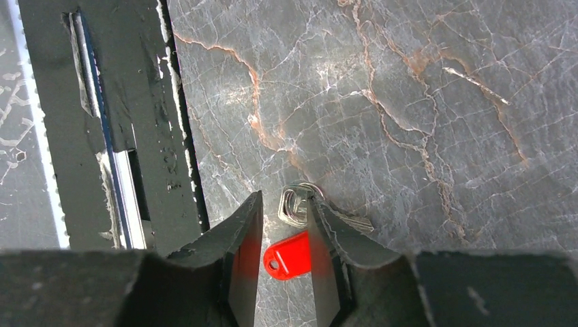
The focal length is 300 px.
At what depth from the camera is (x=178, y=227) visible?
194 mm

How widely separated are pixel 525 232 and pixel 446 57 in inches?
3.63

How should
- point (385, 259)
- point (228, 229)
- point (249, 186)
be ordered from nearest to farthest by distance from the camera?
point (385, 259), point (228, 229), point (249, 186)

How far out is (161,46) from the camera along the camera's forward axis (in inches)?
7.35

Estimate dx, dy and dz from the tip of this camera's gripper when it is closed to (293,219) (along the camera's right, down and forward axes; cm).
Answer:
(0.5, 1.5, 2.1)

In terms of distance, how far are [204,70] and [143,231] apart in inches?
4.59

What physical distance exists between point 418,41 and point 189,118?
137 millimetres

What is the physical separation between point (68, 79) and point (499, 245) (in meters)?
0.283

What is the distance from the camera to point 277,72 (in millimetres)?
167

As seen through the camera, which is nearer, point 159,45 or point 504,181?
point 504,181

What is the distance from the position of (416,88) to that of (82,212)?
0.768 feet

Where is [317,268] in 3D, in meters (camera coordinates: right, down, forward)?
(0.010, 0.034, 0.096)

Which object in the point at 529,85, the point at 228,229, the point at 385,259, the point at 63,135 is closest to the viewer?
the point at 385,259

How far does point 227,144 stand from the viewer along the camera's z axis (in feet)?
0.588

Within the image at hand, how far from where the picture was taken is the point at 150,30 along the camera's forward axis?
188 mm

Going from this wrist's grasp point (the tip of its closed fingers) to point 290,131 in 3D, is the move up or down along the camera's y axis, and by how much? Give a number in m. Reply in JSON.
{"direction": "up", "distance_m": 0.036}

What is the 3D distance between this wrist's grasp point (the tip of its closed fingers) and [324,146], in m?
0.037

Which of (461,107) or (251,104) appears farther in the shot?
(251,104)

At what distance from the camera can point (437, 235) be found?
5.91 inches

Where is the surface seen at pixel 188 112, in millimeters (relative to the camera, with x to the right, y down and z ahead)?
(-62, -33, 185)

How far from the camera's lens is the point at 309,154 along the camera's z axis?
0.544 feet

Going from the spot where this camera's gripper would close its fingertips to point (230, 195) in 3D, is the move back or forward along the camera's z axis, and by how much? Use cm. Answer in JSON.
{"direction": "forward", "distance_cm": 3.2}

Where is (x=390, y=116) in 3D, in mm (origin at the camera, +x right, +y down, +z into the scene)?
(53, -25, 152)

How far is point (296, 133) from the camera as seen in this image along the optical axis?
0.547 ft

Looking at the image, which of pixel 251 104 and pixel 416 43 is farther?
pixel 251 104

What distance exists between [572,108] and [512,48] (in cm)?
3.7

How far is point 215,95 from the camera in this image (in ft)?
0.588
